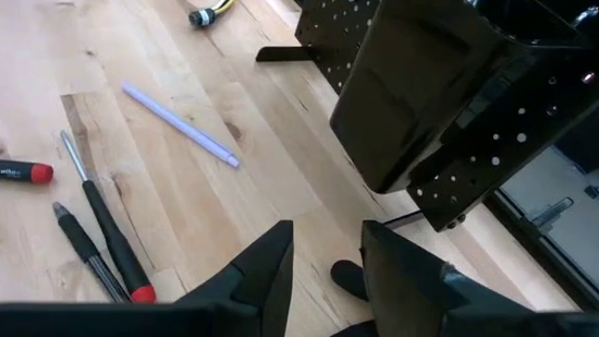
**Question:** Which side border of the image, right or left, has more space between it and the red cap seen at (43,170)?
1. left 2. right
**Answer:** 2

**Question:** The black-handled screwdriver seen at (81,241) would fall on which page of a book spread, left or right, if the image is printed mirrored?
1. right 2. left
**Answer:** 1

